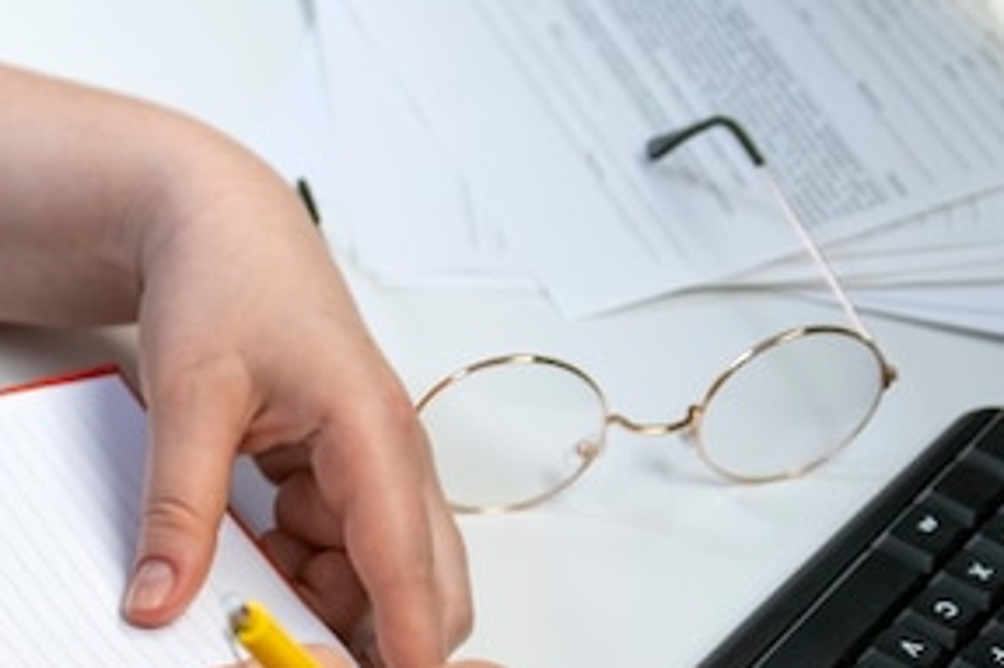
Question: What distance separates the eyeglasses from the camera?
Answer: ~1043 mm

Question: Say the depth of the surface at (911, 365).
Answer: ~1067 mm

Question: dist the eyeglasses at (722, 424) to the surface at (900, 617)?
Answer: ~110 mm

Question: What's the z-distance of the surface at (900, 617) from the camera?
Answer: ~950 mm

